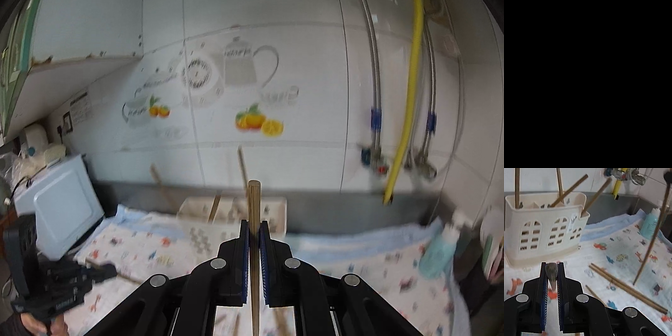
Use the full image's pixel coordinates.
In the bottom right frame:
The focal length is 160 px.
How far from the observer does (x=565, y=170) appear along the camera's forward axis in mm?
406

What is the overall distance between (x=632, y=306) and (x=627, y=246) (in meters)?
0.24

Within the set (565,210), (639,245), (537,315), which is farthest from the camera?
(639,245)

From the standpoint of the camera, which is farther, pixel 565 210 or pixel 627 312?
pixel 565 210

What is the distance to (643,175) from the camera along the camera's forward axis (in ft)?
2.16

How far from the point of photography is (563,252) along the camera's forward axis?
38.5cm

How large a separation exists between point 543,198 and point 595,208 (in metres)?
0.27

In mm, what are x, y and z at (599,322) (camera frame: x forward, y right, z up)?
(70, 7, -34)

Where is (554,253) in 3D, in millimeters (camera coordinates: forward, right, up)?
(362, -79, -4)

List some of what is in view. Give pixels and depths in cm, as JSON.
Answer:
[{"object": "cream utensil holder", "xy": [546, 230], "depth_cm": 29.7}]

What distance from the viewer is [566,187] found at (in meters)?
0.45

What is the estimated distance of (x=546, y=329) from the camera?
237mm

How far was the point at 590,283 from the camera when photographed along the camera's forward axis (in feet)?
1.15

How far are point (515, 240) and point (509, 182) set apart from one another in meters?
0.17

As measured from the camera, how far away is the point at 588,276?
368 millimetres

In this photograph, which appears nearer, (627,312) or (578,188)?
(627,312)

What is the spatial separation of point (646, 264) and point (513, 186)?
444 millimetres

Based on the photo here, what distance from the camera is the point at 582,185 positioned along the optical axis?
48.1 cm
